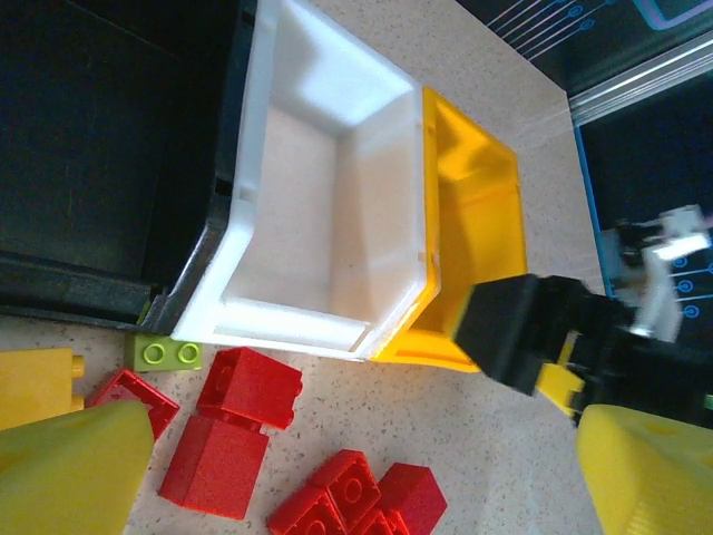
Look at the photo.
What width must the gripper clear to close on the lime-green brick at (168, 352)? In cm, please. 1.6 cm
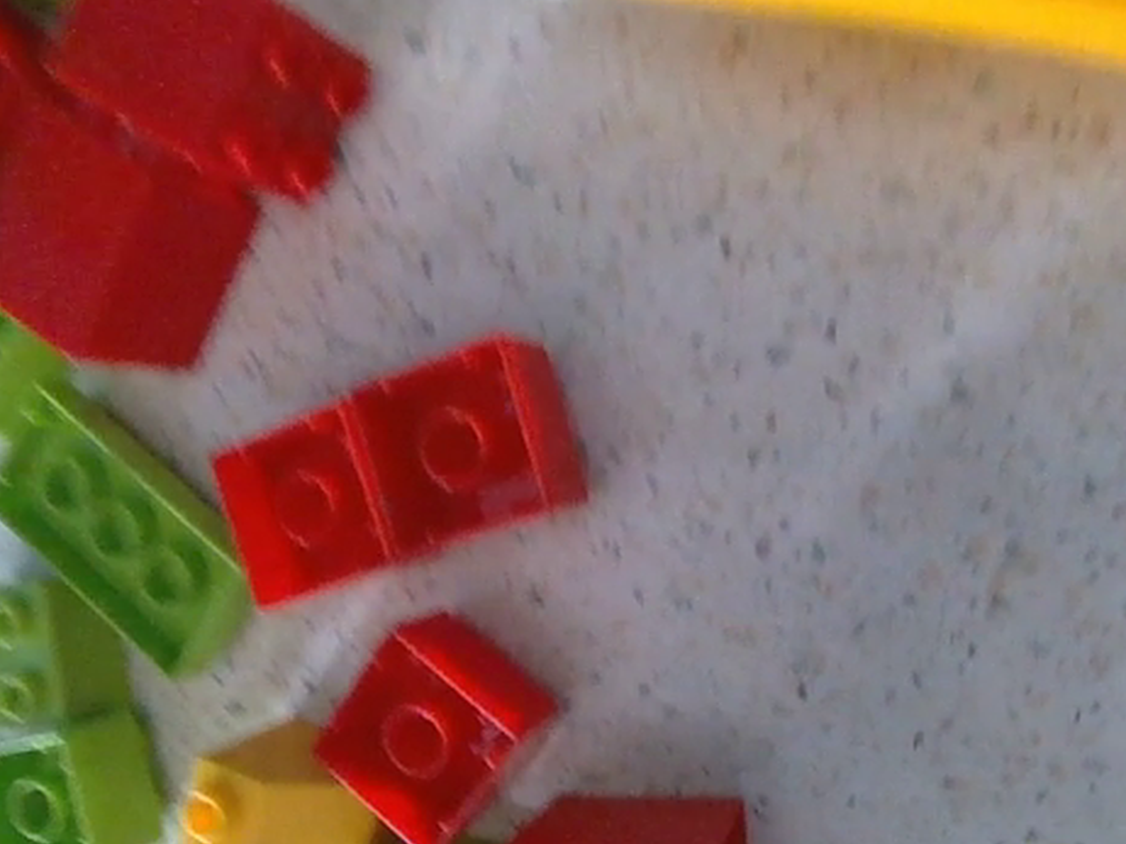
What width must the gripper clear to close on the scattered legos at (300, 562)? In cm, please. 3.2 cm
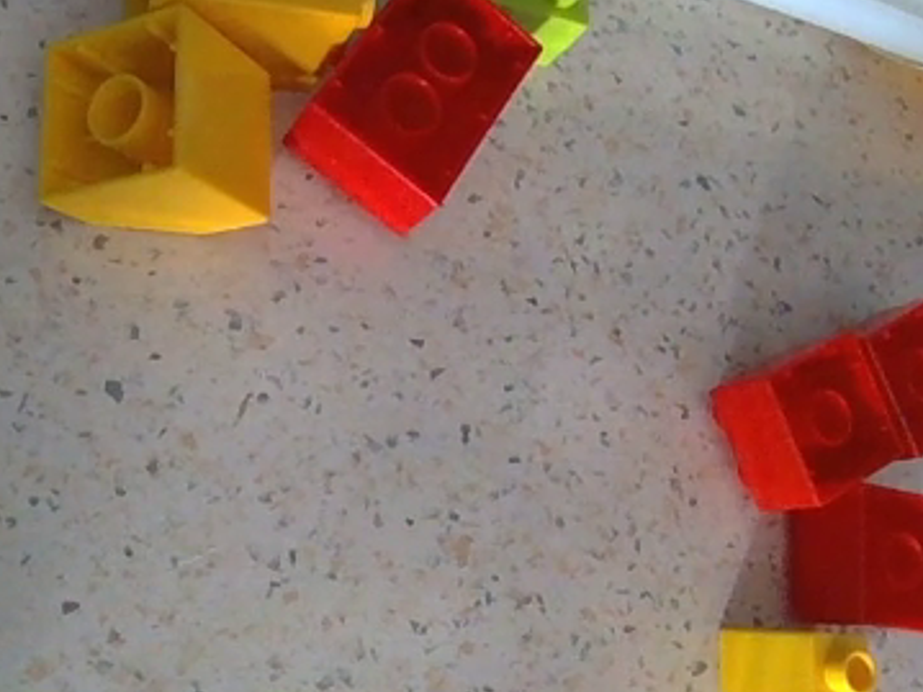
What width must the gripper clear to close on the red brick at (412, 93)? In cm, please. 3.2 cm
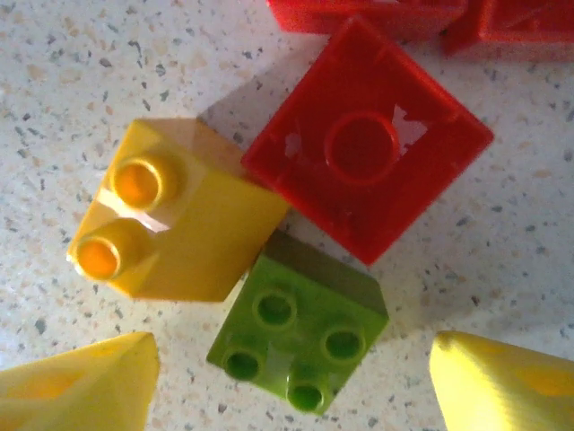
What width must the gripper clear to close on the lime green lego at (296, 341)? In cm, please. 3.0 cm
